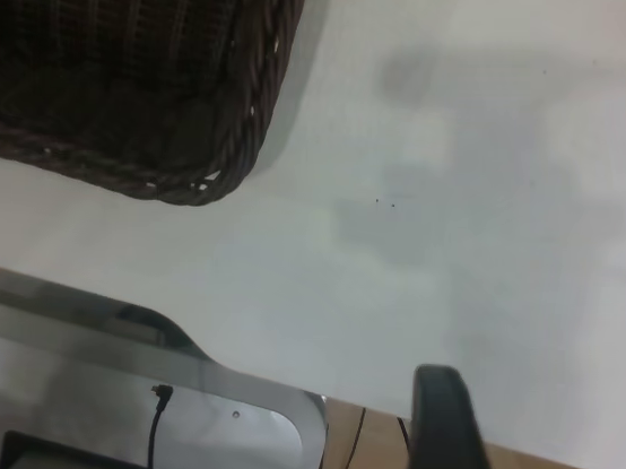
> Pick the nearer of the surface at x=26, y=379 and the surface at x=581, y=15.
surface at x=581, y=15
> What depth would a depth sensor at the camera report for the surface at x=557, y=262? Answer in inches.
15.7
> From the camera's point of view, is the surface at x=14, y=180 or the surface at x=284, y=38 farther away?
surface at x=14, y=180
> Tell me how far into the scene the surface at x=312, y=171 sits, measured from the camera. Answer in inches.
15.6
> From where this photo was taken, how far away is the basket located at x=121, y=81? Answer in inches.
14.8
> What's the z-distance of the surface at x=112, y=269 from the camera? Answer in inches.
16.4
